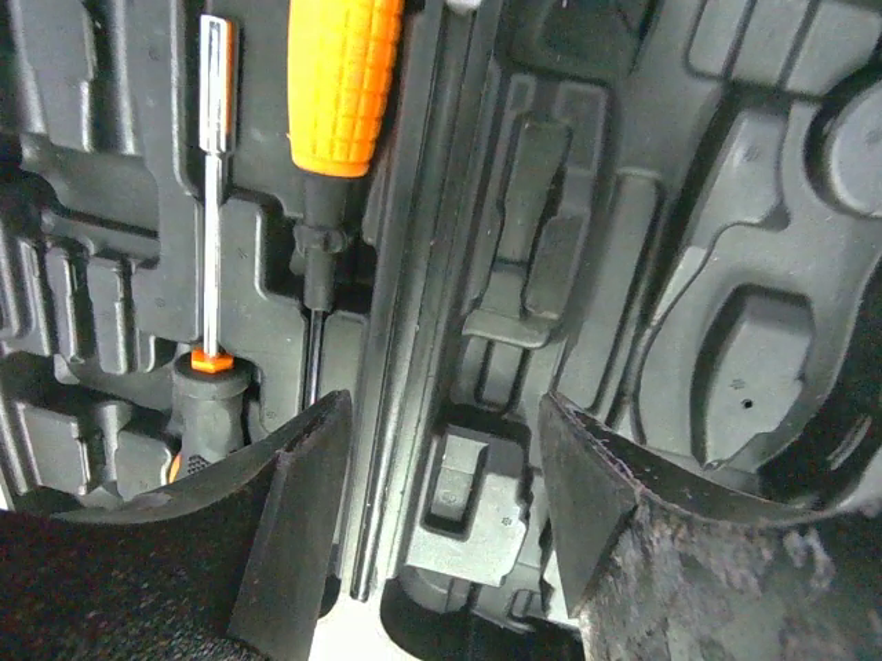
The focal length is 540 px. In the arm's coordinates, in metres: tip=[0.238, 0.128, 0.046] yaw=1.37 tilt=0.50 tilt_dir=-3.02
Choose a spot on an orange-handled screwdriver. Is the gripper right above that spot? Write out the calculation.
Orange-handled screwdriver: pixel (341, 40)
Going straight down, the gripper lands at: (455, 369)
Offset right in the image ≈ -0.023 m
Offset up in the image ≈ 0.090 m
Image right, in the arm's axes = (cos(yaw), sin(yaw)) = (cos(1.37), sin(1.37)) = (0.199, 0.980)
Image up, in the arm's axes = (-sin(yaw), cos(yaw)) = (-0.980, 0.199)
Move = offset right × image right + offset up × image up = -0.023 × (0.199, 0.980) + 0.090 × (-0.980, 0.199) = (-0.093, -0.005) m
New position = tip + move = (0.238, 0.128) + (-0.093, -0.005) = (0.145, 0.123) m
Distance to move = √((-0.093)² + (-0.005)²) = 0.093 m
Lined up (within 0.02 m)? 0.093 ≥ 0.02, so no
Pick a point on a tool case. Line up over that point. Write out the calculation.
Tool case: pixel (616, 205)
Going straight down, the gripper lands at: (455, 369)
Offset right in the image ≈ 0.044 m
Offset up in the image ≈ 0.051 m
Image right, in the arm's axes = (cos(yaw), sin(yaw)) = (cos(1.37), sin(1.37)) = (0.199, 0.980)
Image up, in the arm's axes = (-sin(yaw), cos(yaw)) = (-0.980, 0.199)
Move = offset right × image right + offset up × image up = 0.044 × (0.199, 0.980) + 0.051 × (-0.980, 0.199) = (-0.041, 0.053) m
New position = tip + move = (0.238, 0.128) + (-0.041, 0.053) = (0.197, 0.181) m
Distance to move = √((-0.041)² + 0.053²) = 0.067 m
Already lined up (within 0.02 m)? 0.067 ≥ 0.02, so no
